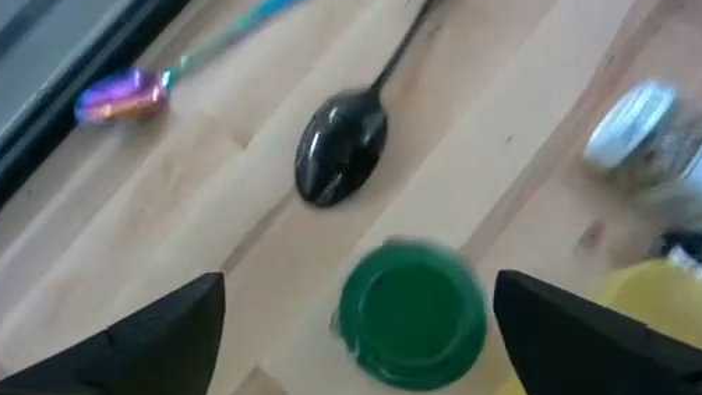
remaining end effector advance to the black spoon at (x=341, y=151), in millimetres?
Around 144 millimetres
